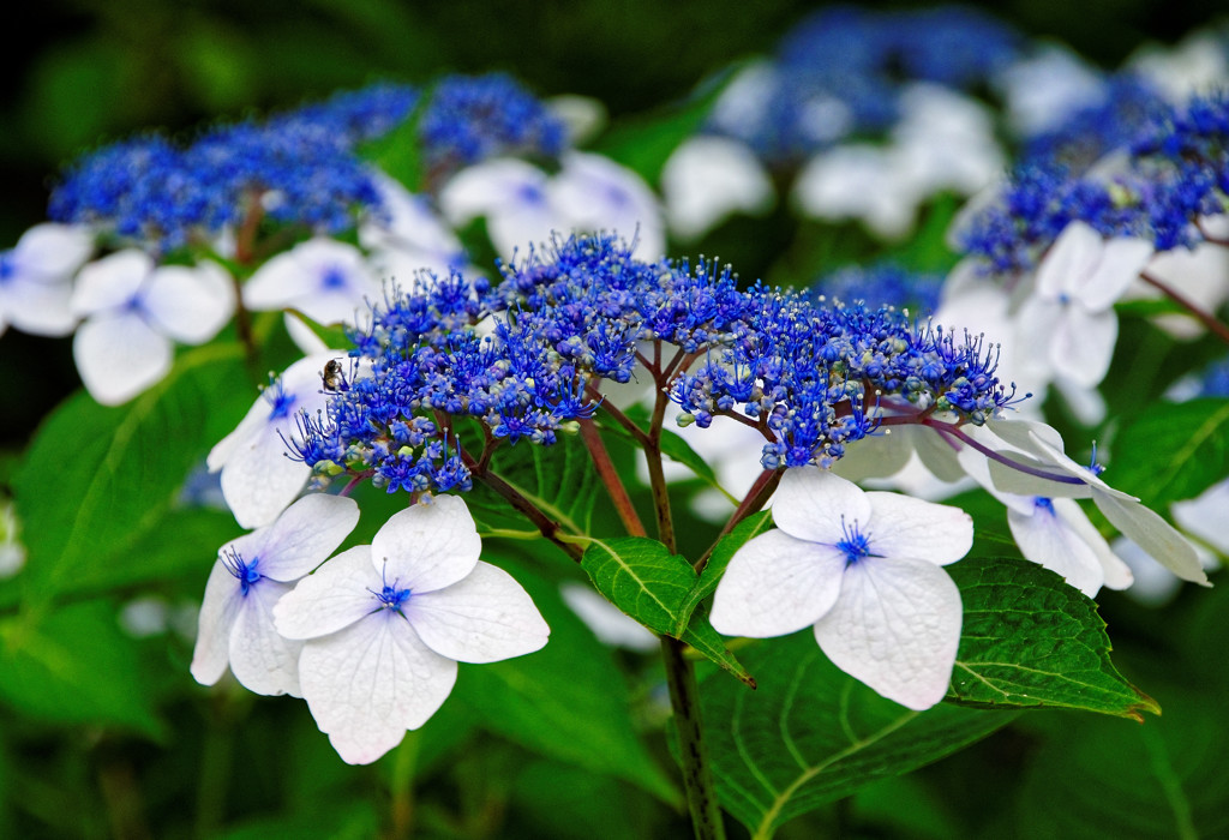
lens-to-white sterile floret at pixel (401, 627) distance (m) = 0.24
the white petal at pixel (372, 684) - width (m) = 0.02
